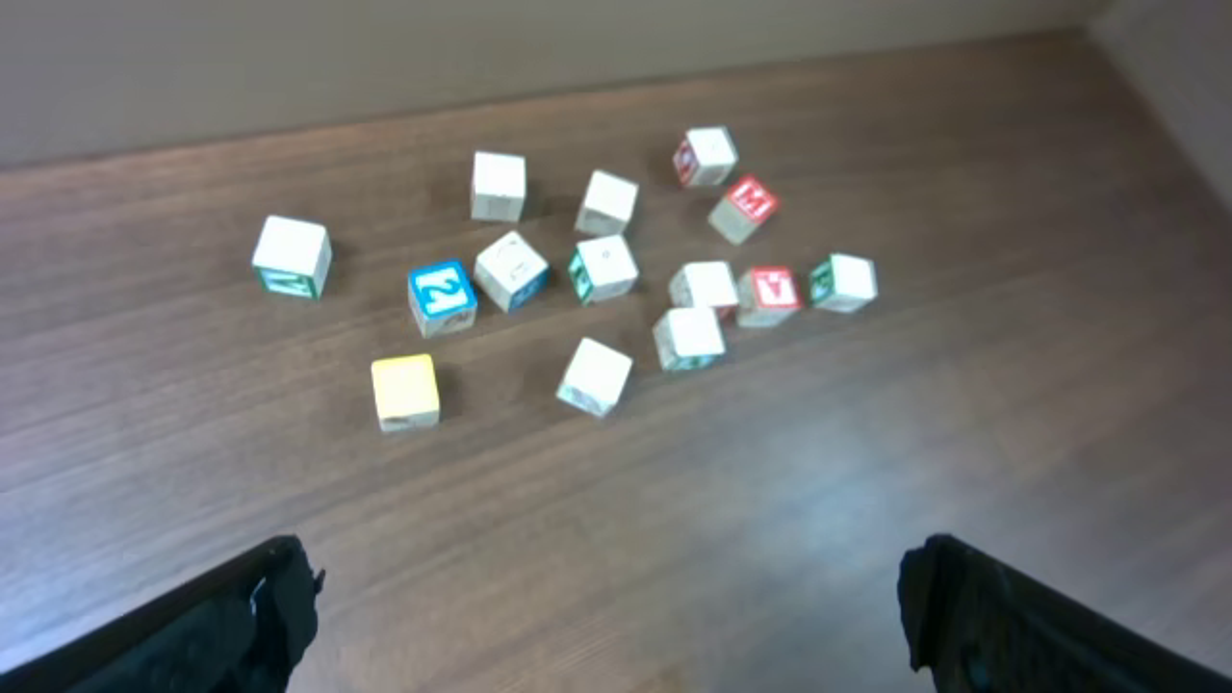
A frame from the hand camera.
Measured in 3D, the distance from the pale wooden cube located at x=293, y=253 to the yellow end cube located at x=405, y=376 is 8.8cm.
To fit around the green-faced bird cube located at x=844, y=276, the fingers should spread 4.3cm.
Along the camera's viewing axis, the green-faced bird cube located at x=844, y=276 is 42.3cm out.
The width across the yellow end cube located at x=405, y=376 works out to 2.9cm.
